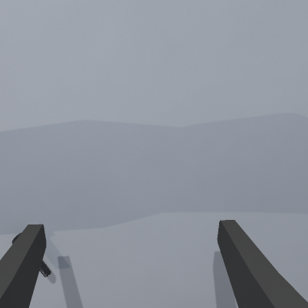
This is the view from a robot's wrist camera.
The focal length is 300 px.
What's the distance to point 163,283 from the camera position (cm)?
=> Approx. 15.9 cm
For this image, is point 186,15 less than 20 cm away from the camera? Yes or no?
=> Yes
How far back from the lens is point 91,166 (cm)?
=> Approx. 12.8 cm
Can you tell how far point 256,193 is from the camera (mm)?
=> Approx. 139 mm
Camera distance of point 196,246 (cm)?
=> Approx. 15.0 cm
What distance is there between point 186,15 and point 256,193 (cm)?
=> Approx. 8.3 cm
